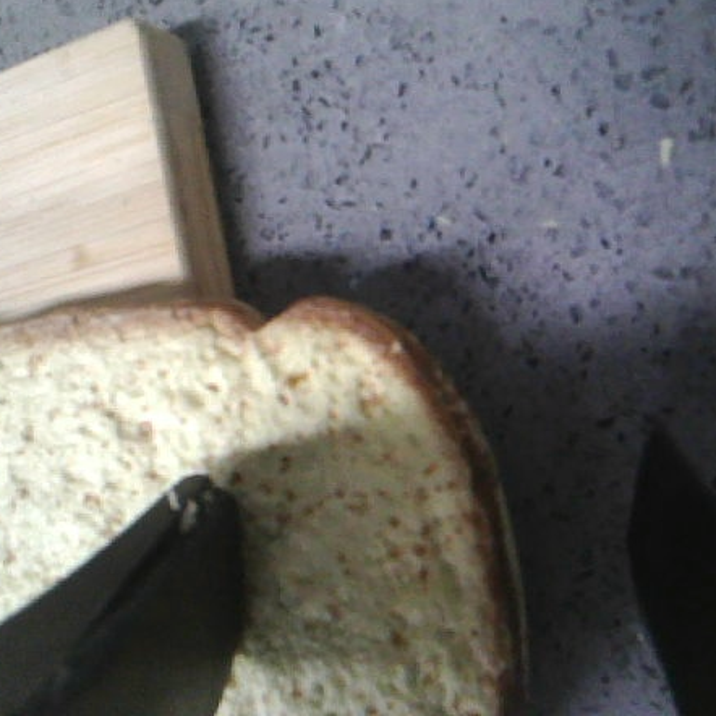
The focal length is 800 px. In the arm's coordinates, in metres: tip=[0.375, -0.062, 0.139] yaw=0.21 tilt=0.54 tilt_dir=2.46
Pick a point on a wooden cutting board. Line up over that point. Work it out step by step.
Wooden cutting board: pixel (54, 180)
Going straight down, the gripper lands at: (431, 527)
Offset right in the picture ~ -0.083 m
Offset up in the picture ~ 0.062 m
Picture right, in the arm's axes = (cos(yaw), sin(yaw)) = (cos(0.21), sin(0.21)) = (0.978, 0.208)
Picture up, in the arm's axes = (-sin(yaw), cos(yaw)) = (-0.208, 0.978)
Move = offset right * picture right + offset up * picture up = -0.083 * (0.978, 0.208) + 0.062 * (-0.208, 0.978) = (-0.094, 0.043) m
New position = tip + move = (0.375, -0.062) + (-0.094, 0.043) = (0.281, -0.019) m
Distance to move = sqrt((-0.094)**2 + 0.043**2) = 0.103 m
Lined up to begin with (within 0.02 m)? 0.103 >= 0.02, so no
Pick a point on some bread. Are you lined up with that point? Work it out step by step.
Bread: pixel (47, 428)
Going straight down, the gripper lands at: (431, 527)
Offset right in the picture ~ -0.070 m
Offset up in the picture ~ 0.014 m
Picture right, in the arm's axes = (cos(yaw), sin(yaw)) = (cos(0.21), sin(0.21)) = (0.978, 0.208)
Picture up, in the arm's axes = (-sin(yaw), cos(yaw)) = (-0.208, 0.978)
Move = offset right * picture right + offset up * picture up = -0.070 * (0.978, 0.208) + 0.014 * (-0.208, 0.978) = (-0.071, -0.001) m
New position = tip + move = (0.375, -0.062) + (-0.071, -0.001) = (0.304, -0.063) m
Distance to move = sqrt((-0.071)**2 + (-0.001)**2) = 0.071 m
Lined up (within 0.02 m)? 0.071 >= 0.02, so no
